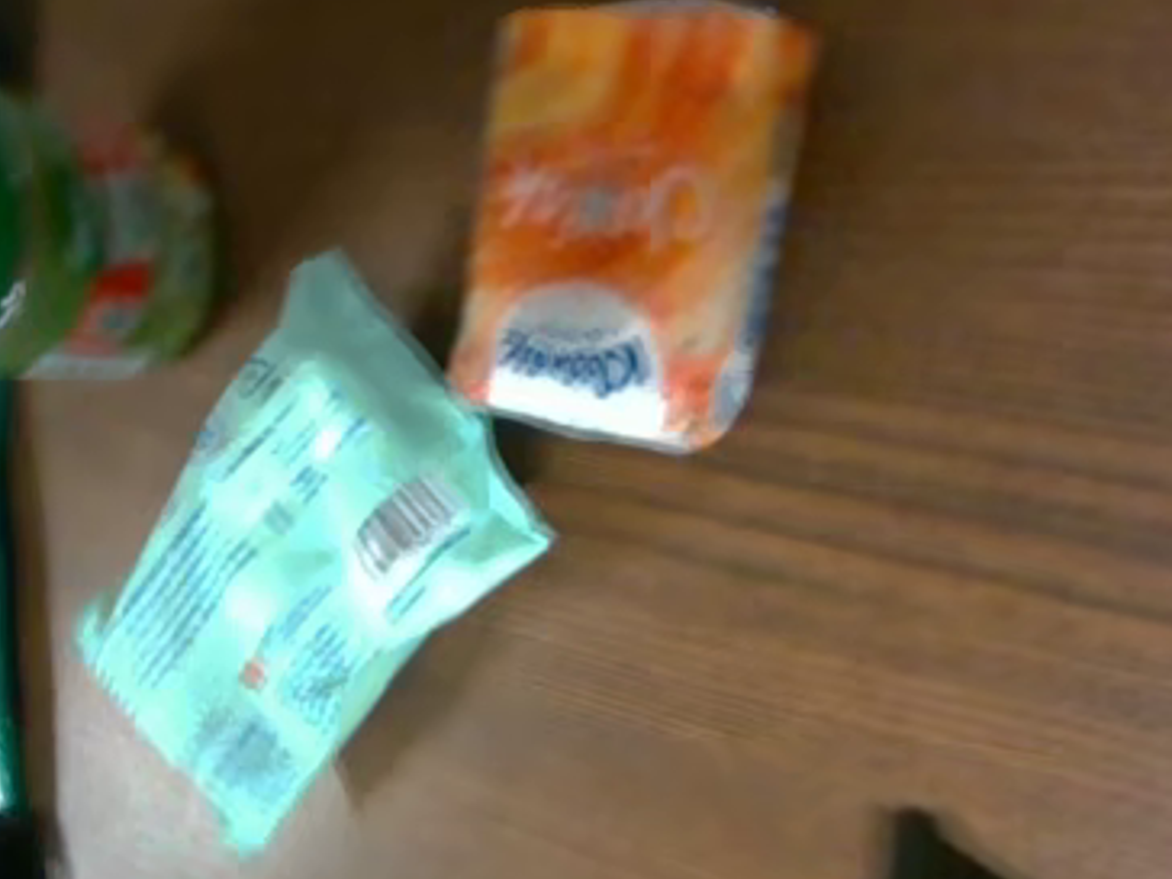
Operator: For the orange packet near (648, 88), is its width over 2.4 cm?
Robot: Yep.
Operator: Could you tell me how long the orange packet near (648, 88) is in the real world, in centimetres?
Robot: Approximately 8 cm.
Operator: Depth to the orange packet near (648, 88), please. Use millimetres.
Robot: Approximately 182 mm.
